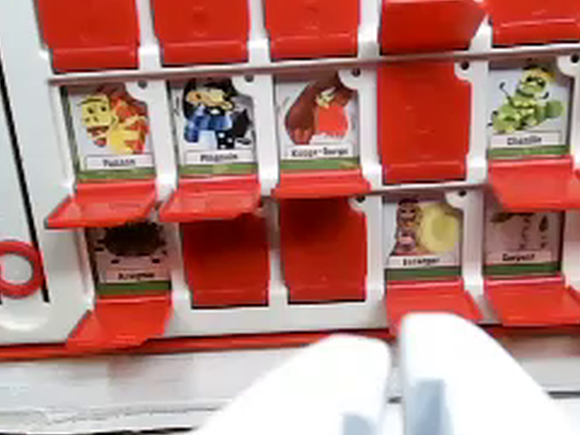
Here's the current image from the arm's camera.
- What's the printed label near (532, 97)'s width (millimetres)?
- 24 millimetres
